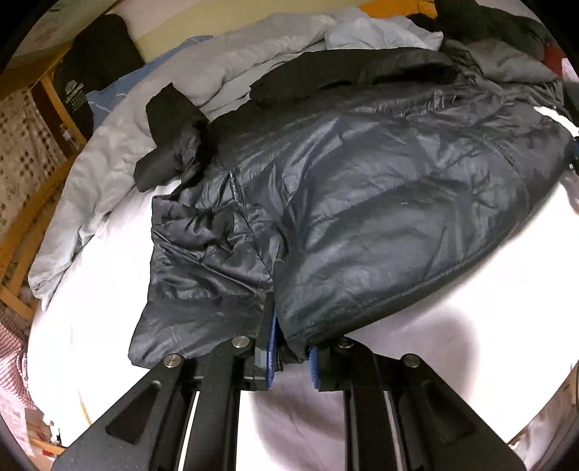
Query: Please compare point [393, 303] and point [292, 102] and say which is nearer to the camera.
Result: point [393, 303]
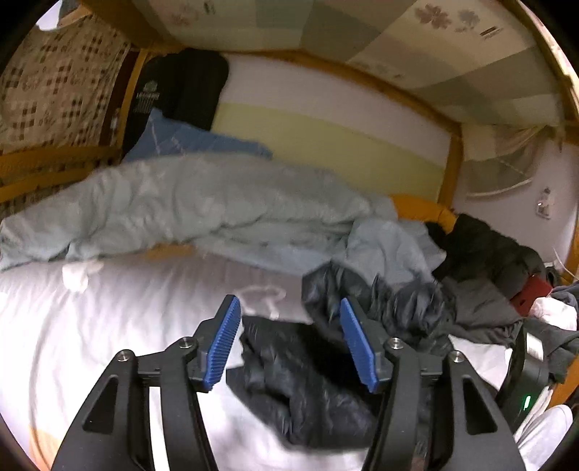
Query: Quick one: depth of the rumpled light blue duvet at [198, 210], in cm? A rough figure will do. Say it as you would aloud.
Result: sixty centimetres
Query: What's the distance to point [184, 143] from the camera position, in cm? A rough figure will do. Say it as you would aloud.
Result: eighty-five centimetres
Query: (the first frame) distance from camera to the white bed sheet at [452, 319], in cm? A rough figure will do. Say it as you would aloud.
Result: nine centimetres
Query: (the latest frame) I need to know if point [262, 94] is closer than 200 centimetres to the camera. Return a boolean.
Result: true
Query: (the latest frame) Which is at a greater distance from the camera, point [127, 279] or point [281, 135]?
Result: point [281, 135]
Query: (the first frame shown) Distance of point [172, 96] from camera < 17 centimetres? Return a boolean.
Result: false
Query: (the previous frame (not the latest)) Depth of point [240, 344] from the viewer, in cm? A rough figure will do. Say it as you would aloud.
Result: eight centimetres
